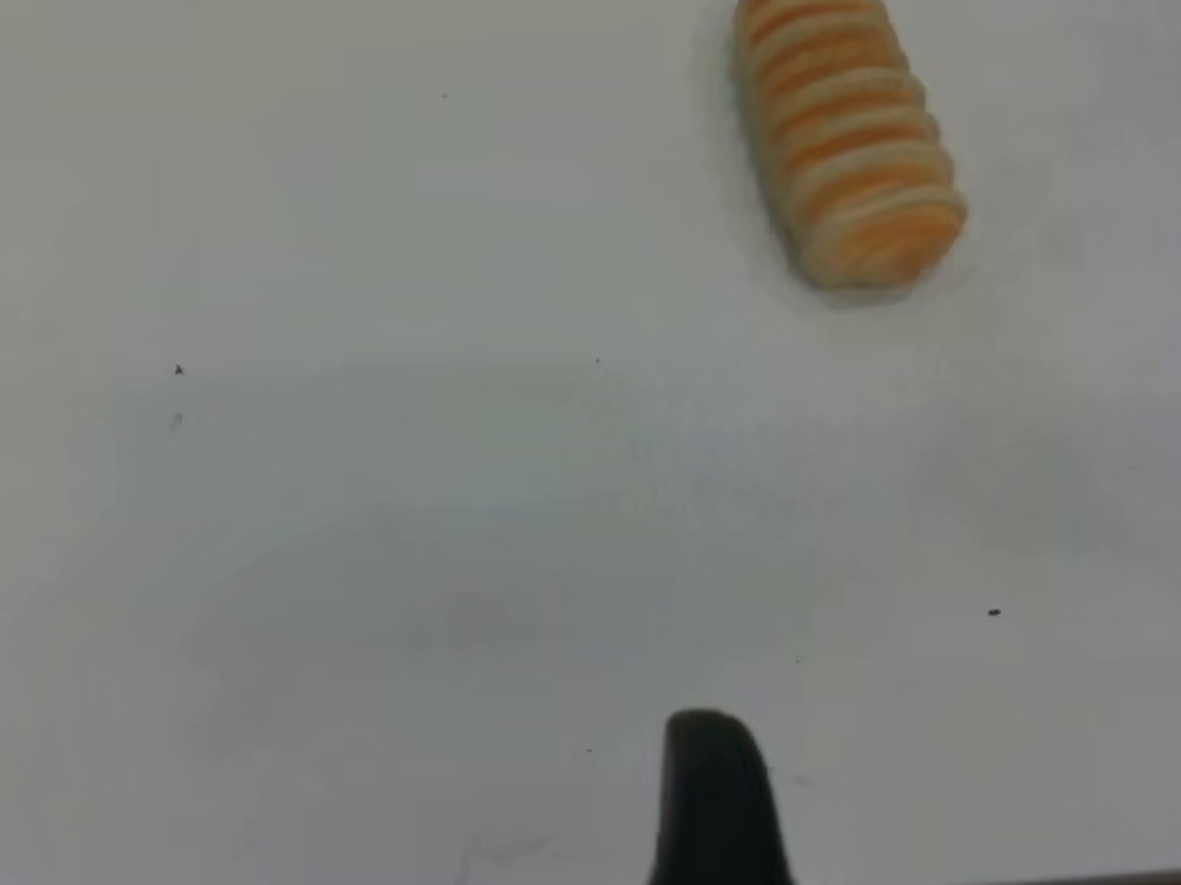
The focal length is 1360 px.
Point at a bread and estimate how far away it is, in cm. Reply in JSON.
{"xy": [848, 121], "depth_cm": 50.5}
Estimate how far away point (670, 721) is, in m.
0.439
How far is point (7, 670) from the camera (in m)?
0.444
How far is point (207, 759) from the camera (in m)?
0.432
